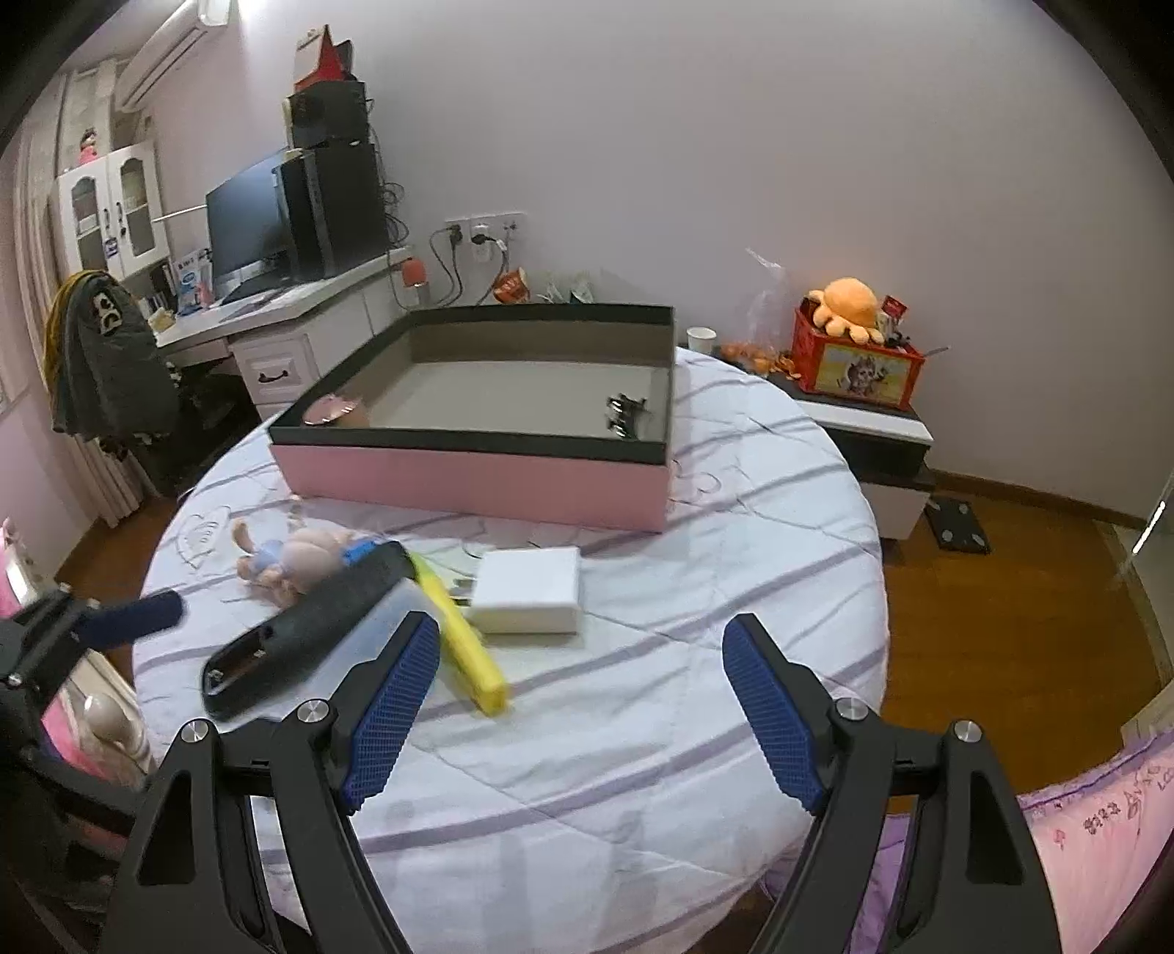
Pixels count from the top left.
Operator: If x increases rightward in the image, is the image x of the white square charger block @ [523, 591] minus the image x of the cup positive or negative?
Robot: negative
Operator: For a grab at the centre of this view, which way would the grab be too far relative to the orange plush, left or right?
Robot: left
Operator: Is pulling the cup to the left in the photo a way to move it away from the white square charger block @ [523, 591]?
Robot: no
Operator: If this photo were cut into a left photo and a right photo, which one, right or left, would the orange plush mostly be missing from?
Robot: left
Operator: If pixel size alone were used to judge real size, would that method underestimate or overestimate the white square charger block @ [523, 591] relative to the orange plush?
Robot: overestimate
